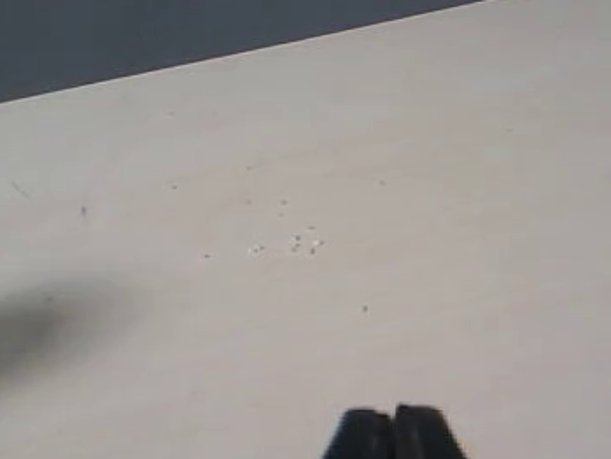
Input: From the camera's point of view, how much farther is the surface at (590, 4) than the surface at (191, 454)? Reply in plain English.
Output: The surface at (590, 4) is farther from the camera than the surface at (191, 454) by 0.285m.
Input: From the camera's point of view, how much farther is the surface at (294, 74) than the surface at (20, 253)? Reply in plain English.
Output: The surface at (294, 74) is farther from the camera than the surface at (20, 253) by 0.130m.
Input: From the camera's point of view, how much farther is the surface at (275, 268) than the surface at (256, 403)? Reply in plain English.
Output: The surface at (275, 268) is farther from the camera than the surface at (256, 403) by 0.075m.
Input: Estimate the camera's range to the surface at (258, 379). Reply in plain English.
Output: The estimated depth of the surface at (258, 379) from the camera is 0.386m.
